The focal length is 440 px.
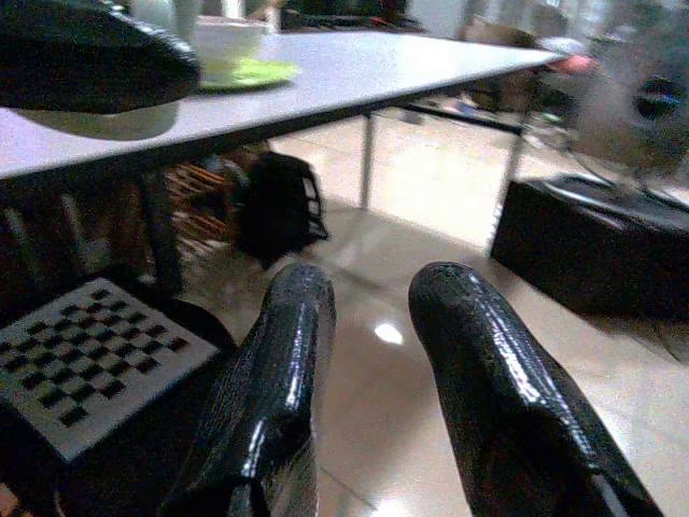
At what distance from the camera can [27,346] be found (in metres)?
0.807

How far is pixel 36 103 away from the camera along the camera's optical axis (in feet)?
0.371

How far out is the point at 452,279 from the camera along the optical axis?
88mm

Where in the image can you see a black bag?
[275, 215]

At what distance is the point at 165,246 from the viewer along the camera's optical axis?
1.228 meters

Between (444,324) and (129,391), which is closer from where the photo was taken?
(444,324)

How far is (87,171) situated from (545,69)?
1.236 metres

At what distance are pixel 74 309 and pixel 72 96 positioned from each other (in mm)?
940

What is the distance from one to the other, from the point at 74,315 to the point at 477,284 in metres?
0.993

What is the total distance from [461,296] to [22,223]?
1177mm

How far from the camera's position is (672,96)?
1.061 meters

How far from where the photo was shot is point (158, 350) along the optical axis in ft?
2.655

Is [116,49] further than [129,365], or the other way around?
[129,365]

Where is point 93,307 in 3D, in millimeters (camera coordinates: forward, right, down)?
(907, -520, 117)

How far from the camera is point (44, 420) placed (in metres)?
0.676

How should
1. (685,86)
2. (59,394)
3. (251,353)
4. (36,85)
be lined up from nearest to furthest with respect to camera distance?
(251,353) < (36,85) < (59,394) < (685,86)

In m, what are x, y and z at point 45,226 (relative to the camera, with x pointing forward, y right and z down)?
(1.060, -0.722, -0.061)

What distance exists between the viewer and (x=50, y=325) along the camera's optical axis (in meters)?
0.858
